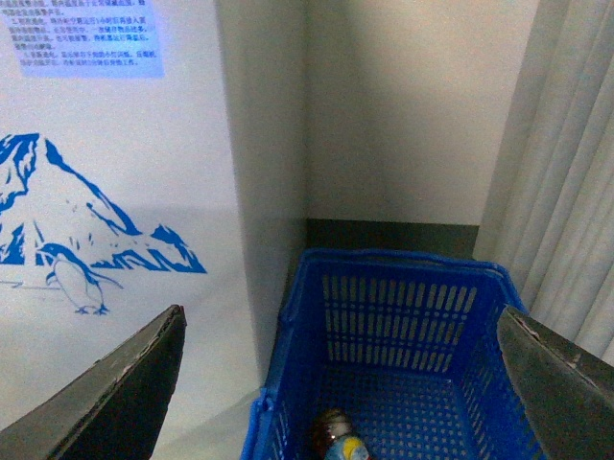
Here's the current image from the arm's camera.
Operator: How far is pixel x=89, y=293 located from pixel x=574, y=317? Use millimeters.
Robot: 603 millimeters
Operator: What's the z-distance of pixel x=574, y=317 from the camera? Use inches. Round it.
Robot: 21 inches
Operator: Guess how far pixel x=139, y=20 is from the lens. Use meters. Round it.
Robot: 0.23 meters
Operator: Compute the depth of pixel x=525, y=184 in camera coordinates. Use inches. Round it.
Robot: 26 inches
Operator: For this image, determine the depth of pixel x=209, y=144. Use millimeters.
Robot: 274 millimeters
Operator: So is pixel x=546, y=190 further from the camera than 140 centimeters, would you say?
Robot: no
